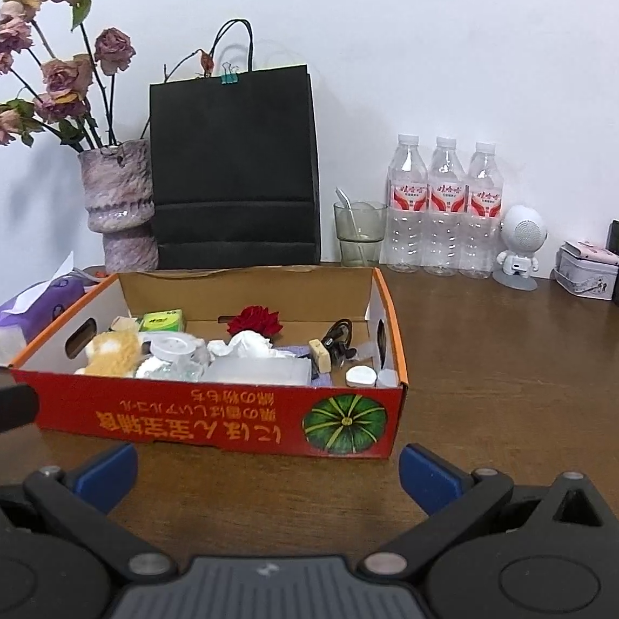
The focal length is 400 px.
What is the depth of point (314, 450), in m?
0.29
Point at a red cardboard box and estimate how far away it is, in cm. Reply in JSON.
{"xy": [338, 421], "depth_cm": 27.3}
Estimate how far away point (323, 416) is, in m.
0.27
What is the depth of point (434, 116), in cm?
52.8
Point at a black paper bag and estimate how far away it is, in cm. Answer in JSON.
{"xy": [233, 150], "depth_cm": 53.0}
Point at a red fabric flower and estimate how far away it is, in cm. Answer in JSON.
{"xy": [254, 318], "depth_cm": 43.4}
